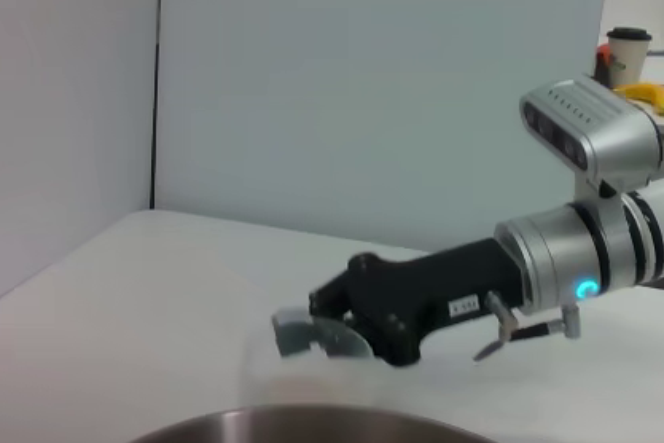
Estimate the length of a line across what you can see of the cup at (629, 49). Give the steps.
Real size ≈ 11.5 cm
Edge pixels: (628, 28), (632, 84)
Size in pixels = √((632 - 628)² + (84 - 28)²) = 56 px
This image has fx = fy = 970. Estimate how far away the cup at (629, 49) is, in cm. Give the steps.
Depth = focal length · real size / size in pixels = 970 · 11.5 / 56 = 199.2 cm
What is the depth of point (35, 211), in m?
0.748
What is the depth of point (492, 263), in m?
0.553
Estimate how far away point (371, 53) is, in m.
0.865
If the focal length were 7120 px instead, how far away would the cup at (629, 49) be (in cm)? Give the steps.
Depth = focal length · real size / size in pixels = 7120 · 11.5 / 56 = 1462.1 cm
